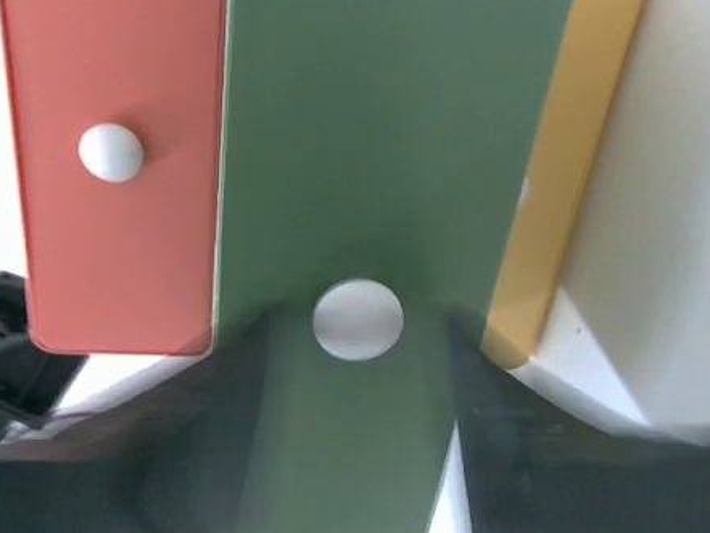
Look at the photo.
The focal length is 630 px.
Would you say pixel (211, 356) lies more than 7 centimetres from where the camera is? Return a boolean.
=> true
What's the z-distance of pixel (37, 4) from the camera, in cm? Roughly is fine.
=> 21 centimetres
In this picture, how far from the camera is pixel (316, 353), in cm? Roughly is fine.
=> 16 centimetres
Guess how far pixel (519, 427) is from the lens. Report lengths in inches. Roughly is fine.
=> 3 inches
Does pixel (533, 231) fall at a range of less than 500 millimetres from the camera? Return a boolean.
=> true
